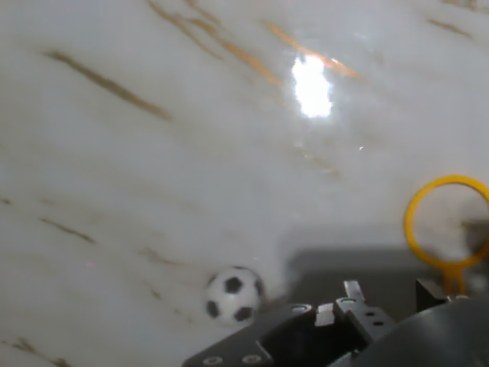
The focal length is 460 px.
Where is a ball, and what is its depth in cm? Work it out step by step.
Location: (235, 289)
Edges: (234, 266), (234, 324)
Span in pixels = 324 - 266 = 58 px
Actual span: about 3.3 cm
Distance = focal length * actual span / span in pixels = 460 * 3.3 / 58 = 26.2 cm
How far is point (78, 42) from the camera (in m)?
0.294
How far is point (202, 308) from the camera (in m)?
0.298
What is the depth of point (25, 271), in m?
0.299
